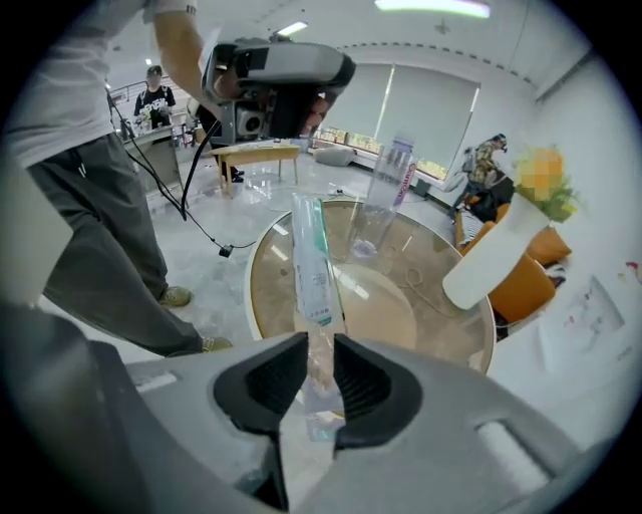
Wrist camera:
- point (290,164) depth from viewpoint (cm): 254.9
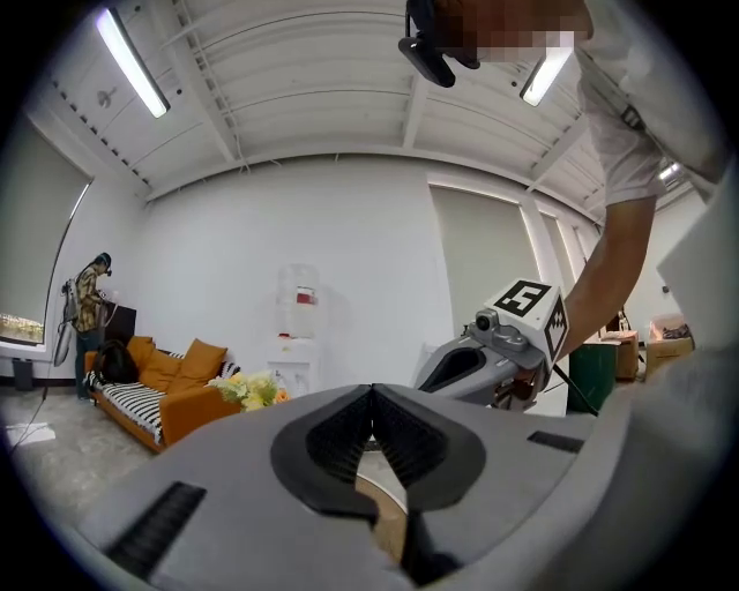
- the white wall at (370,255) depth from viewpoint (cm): 138.1
